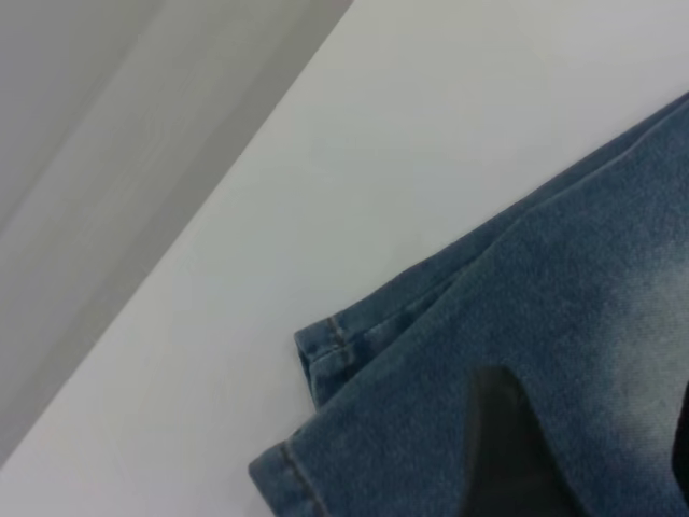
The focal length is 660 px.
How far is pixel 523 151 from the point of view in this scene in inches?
10.80

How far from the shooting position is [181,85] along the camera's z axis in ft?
1.117

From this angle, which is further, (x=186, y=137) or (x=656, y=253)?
(x=186, y=137)

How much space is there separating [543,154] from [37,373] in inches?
9.77

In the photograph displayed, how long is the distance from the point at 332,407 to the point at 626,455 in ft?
0.332

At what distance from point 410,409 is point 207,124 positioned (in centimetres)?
18.5

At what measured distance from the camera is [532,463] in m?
0.089

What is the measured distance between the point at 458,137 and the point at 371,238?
5.8 cm

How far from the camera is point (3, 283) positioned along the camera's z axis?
1.078 ft

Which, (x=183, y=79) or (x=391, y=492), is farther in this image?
(x=183, y=79)

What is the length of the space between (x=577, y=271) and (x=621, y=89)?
87mm

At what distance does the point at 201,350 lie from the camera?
0.287m

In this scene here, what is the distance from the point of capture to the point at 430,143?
0.289m

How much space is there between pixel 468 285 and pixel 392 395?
0.162 ft

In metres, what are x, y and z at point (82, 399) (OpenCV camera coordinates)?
(-0.120, 0.059, 0.296)

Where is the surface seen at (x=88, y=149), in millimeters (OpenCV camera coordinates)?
(-131, -59, 330)

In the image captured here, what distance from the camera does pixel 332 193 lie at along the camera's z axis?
29.6 centimetres

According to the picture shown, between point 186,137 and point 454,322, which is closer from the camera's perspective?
point 454,322

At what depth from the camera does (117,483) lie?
0.277m

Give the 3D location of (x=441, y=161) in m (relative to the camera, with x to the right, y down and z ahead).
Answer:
(0.039, -0.046, 0.285)

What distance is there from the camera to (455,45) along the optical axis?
0.990ft
